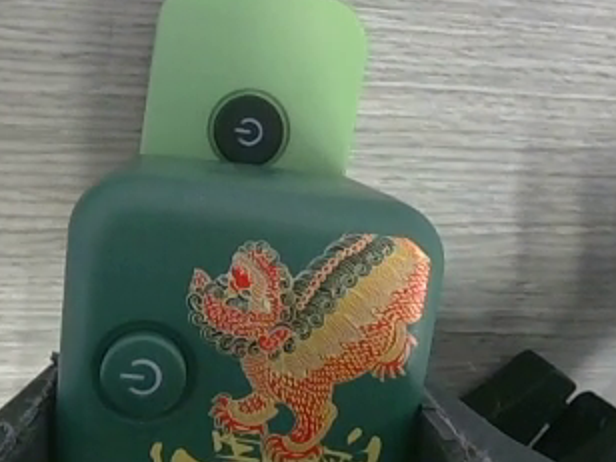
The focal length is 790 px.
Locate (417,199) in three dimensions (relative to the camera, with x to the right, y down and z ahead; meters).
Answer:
(0.032, -0.009, 0.235)

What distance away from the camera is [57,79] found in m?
0.197

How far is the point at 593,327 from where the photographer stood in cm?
26.4

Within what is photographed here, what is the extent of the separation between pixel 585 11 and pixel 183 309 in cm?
17.6

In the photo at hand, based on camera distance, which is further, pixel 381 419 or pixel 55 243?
pixel 55 243

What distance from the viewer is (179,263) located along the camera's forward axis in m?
0.113

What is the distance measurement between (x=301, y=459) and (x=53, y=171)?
11.7 centimetres

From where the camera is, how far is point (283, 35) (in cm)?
17.0

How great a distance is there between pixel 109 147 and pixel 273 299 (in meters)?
0.106

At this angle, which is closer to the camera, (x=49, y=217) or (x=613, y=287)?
(x=49, y=217)

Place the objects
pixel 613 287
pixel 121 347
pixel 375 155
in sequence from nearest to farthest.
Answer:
pixel 121 347 < pixel 375 155 < pixel 613 287

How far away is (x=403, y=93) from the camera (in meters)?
0.226

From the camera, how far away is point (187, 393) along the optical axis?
0.114 m

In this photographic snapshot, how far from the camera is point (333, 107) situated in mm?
174

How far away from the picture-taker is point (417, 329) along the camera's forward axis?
11.8 centimetres

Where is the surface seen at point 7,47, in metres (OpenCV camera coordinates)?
(-0.074, -0.045, 0.192)

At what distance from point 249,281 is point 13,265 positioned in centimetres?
11.3

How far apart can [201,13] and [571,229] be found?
14.3 centimetres

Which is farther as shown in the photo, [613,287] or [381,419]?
[613,287]

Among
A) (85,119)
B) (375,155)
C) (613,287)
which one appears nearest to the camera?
(85,119)

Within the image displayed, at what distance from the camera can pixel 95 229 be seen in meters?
0.111

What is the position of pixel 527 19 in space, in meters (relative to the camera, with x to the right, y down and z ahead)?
(0.062, -0.060, 0.233)

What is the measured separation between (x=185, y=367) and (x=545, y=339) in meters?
0.175
